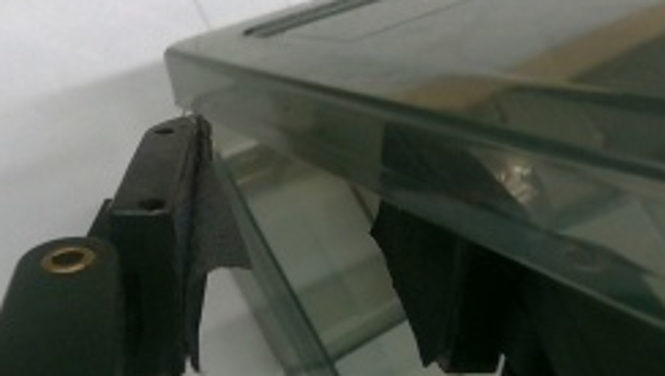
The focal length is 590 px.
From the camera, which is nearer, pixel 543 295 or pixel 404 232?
pixel 543 295

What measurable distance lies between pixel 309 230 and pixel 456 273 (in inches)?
3.66

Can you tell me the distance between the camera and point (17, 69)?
0.527 feet

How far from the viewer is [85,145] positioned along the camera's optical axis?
160 millimetres

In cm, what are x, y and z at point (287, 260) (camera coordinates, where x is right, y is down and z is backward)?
(-1.3, 2.1, -16.8)

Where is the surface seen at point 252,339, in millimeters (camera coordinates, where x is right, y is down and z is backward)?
(-22, 41, -157)

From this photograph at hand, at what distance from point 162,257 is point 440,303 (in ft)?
0.13

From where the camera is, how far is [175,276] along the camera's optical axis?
0.264 ft

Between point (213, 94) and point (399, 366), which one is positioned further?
point (399, 366)

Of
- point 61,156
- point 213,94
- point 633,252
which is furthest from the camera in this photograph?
point 61,156

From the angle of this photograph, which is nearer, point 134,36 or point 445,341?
point 445,341

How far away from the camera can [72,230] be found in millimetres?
151

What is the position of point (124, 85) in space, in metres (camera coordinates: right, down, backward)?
(-0.062, -0.030, -0.170)

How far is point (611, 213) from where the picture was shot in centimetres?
6.6

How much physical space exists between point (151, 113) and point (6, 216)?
49mm

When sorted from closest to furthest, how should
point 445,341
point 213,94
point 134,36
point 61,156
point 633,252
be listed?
point 633,252 → point 445,341 → point 213,94 → point 61,156 → point 134,36

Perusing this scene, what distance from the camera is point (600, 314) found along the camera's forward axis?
0.07 m

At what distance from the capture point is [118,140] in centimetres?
16.3

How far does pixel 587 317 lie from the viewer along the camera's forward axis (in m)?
0.07

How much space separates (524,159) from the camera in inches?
2.82

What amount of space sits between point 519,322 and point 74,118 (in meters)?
0.13

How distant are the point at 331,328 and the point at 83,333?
110mm

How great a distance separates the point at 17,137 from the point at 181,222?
0.319 ft
